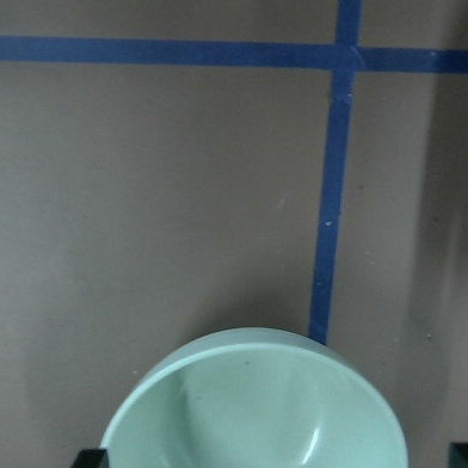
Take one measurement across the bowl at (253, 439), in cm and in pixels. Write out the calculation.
Actual size ≈ 12.3 cm
Edge pixels: (104, 436), (402, 436)
Size in the image = 402 - 104 = 298 px
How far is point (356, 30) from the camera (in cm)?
23.4
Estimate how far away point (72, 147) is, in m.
0.25
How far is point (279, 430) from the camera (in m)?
0.29
